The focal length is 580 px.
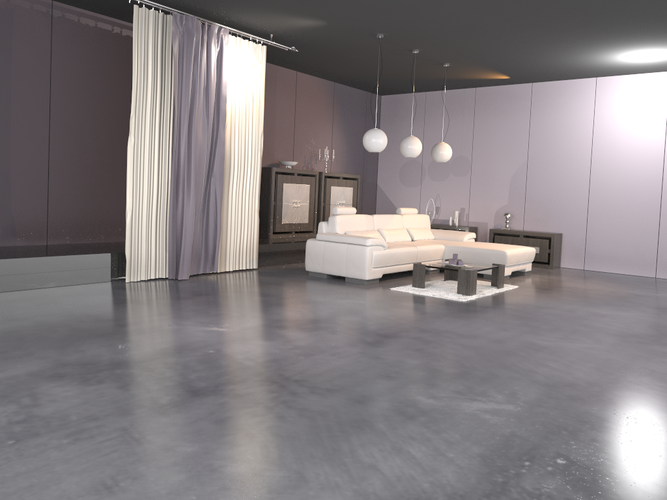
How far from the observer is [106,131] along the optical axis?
22.8 ft

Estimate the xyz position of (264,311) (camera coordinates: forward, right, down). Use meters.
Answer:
(4.86, -0.58, 0.76)

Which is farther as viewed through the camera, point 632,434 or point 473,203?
point 473,203

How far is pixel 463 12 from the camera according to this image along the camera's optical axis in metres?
6.13

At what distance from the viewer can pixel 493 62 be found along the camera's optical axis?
824 centimetres

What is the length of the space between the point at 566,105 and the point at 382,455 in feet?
27.2

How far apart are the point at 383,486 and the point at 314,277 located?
5005 mm

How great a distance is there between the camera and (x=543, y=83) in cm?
943

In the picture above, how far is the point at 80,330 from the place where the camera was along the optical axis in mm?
3966

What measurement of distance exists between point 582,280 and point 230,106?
5.15 meters

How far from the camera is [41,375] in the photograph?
301 centimetres

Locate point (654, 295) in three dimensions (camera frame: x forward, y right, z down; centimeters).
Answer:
(672, 373, 87)

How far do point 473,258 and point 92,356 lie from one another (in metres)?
5.37

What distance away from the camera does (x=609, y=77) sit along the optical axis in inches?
347

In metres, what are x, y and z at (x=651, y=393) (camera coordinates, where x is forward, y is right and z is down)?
(3.16, 1.74, 0.94)

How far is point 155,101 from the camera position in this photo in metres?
6.10

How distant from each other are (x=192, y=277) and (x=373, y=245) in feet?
6.86

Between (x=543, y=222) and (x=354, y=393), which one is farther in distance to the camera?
(x=543, y=222)

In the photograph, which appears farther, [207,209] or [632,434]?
[207,209]

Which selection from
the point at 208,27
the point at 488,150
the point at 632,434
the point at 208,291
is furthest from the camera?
the point at 488,150

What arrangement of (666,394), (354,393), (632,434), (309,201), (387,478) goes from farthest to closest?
(309,201), (666,394), (354,393), (632,434), (387,478)

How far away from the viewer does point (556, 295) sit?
6439mm

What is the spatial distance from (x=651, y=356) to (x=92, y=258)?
5.02m
